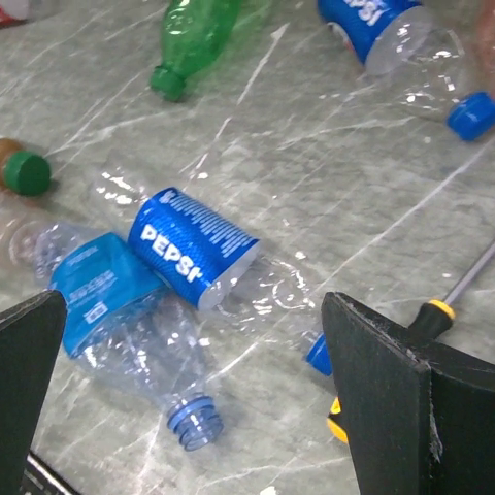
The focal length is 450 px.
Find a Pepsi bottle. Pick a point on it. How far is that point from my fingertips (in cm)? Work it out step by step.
Where the fingertips would meet: at (192, 301), depth ≈ 14.9 cm
Pepsi bottle: at (190, 245), depth ≈ 30.4 cm
Forward = object depth - fingertip depth = 30.4 - 14.9 = 15.5 cm
Right of the fingertips ≈ -0.8 cm
Down from the fingertips ≈ -1.8 cm
Straight-line distance = √(forward² + right² + down²) = √(15.5² + (-0.8)² + (-1.8)²) = 15.6 cm
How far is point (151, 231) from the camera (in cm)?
31.5
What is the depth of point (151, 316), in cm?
31.7
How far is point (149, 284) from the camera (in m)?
0.328
